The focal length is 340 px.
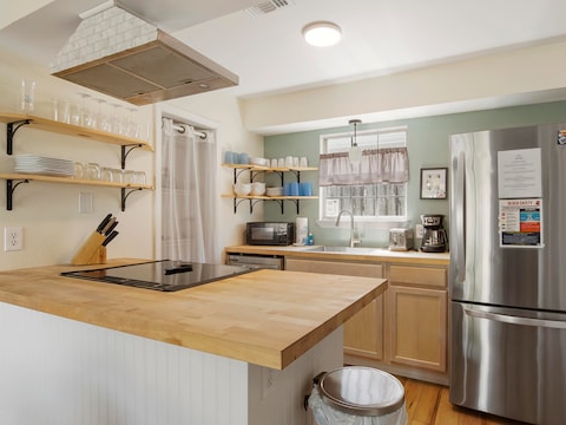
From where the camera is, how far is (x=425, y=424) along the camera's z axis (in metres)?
2.01

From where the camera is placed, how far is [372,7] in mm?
1882

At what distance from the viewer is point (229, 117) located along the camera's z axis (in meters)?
3.42

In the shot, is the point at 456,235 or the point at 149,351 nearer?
the point at 149,351

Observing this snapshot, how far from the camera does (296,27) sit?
2136 millimetres

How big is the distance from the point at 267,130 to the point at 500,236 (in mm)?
2448

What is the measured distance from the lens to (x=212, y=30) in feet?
7.34

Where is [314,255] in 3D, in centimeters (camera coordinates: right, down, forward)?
(28, 37, 290)

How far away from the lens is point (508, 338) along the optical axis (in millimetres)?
1959

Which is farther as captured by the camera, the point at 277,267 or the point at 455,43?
the point at 277,267

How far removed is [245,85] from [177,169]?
1.01m

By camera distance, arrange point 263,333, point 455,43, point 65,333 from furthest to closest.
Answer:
point 455,43 > point 65,333 > point 263,333

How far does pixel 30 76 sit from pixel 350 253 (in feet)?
8.01

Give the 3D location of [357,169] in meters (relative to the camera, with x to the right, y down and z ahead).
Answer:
(0.76, -0.43, 3.35)

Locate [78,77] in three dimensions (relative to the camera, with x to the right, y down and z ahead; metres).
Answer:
(-0.88, -0.58, 1.53)

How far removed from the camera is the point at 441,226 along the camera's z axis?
2878 millimetres

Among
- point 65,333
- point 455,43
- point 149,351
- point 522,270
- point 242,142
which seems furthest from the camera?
point 242,142

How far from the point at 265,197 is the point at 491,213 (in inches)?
81.7

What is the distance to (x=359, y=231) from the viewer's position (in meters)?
3.38

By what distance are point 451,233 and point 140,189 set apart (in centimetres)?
217

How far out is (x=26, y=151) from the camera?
6.24 ft

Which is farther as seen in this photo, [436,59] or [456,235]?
[436,59]

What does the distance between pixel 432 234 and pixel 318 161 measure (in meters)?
1.37
